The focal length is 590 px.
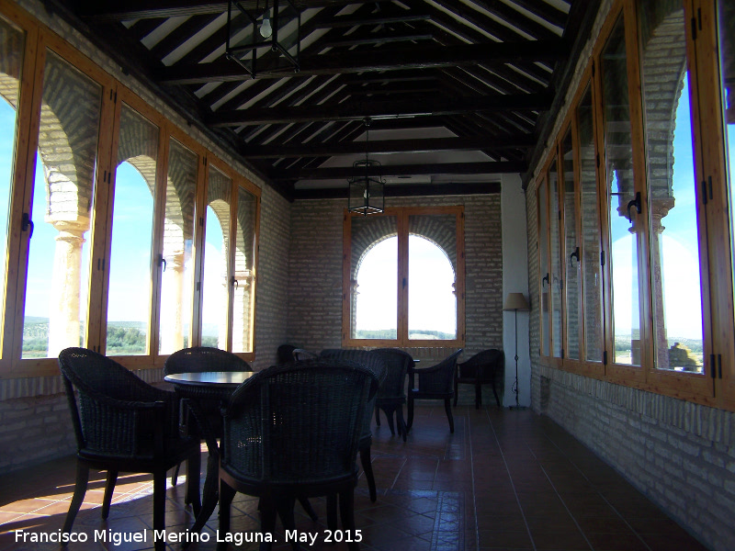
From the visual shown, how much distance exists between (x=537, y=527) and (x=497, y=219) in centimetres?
688

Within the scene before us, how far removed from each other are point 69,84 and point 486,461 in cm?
434

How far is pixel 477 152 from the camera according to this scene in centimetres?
938

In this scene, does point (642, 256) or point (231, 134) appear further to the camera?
point (231, 134)

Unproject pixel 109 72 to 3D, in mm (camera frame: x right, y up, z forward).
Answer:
(-2194, 1732, 5004)

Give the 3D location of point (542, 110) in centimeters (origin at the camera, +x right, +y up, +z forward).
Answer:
(192, 181, 645)

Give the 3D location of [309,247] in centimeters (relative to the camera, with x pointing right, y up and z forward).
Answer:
(-98, 47, 991)

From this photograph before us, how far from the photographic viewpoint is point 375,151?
7.59 m

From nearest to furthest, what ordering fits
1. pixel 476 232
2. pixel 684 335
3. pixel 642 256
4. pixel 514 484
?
1. pixel 684 335
2. pixel 642 256
3. pixel 514 484
4. pixel 476 232

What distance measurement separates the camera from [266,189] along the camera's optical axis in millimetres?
8883

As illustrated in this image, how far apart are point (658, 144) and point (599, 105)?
140cm

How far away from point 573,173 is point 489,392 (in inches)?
181

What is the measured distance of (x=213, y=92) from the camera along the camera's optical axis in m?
6.63

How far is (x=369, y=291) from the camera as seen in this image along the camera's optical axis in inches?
377

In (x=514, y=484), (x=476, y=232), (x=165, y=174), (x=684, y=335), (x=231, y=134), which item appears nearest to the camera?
(x=684, y=335)

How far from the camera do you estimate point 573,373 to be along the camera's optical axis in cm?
517

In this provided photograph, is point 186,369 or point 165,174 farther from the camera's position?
point 165,174

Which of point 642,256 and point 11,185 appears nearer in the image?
point 642,256

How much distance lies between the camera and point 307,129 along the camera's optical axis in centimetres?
877

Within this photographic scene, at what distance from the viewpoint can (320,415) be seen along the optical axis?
2.21 m

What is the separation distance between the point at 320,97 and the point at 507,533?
6797 mm

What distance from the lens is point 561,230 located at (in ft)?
19.3

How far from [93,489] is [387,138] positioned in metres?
7.13
